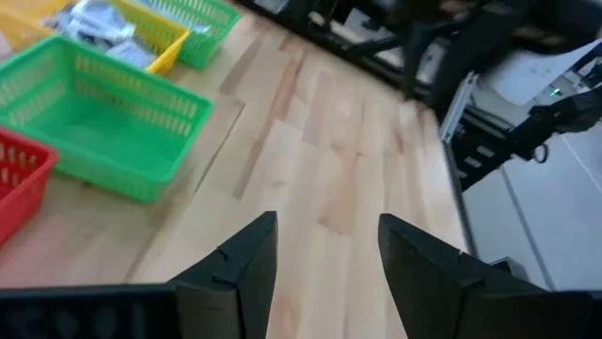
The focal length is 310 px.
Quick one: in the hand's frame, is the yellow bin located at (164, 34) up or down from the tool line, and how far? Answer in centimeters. For the arm to point straight at the yellow bin located at (164, 34), its up/down shift in the gripper frame is 8.8 cm up.
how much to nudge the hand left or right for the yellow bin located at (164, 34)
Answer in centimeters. 18.2 cm left to line up with the yellow bin located at (164, 34).
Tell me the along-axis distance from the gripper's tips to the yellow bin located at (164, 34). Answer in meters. That'd be 0.307 m.
